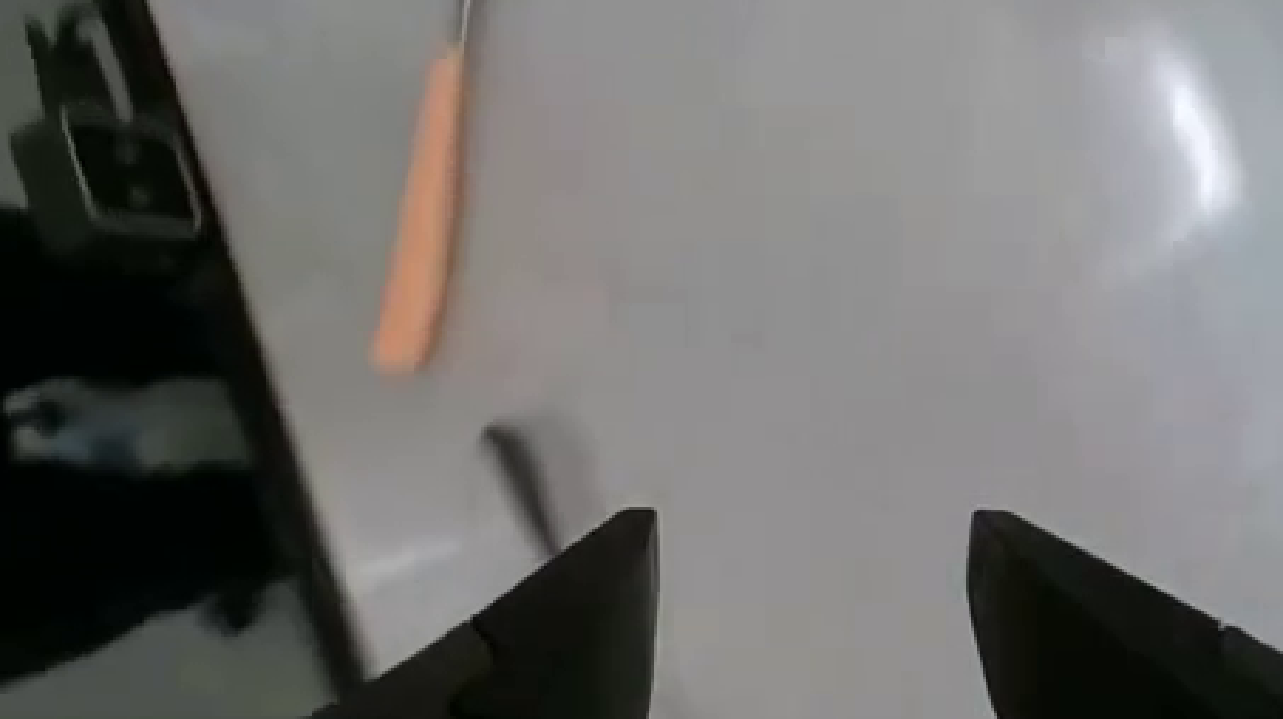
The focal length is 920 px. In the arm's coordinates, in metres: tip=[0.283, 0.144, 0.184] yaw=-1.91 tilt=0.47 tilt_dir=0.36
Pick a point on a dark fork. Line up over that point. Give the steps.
Dark fork: at (533, 491)
Where the gripper would land: (949, 456)
Gap right in the picture ≈ -0.136 m
Gap up in the picture ≈ -0.015 m
Picture right, in the arm's axes = (cos(yaw), sin(yaw)) = (cos(-1.91), sin(-1.91)) = (-0.333, -0.943)
Picture up, in the arm's axes = (-sin(yaw), cos(yaw)) = (0.943, -0.333)
Move = gap right × picture right + gap up × picture up = -0.136 × (-0.333, -0.943) + (-0.015) × (0.943, -0.333) = (0.031, 0.133) m
New position = tip + move = (0.283, 0.144) + (0.031, 0.133) = (0.314, 0.277) m
Distance to move = √(0.031² + 0.133²) = 0.137 m
Lined up already (within 0.02 m)? 0.137 ≥ 0.02, so no
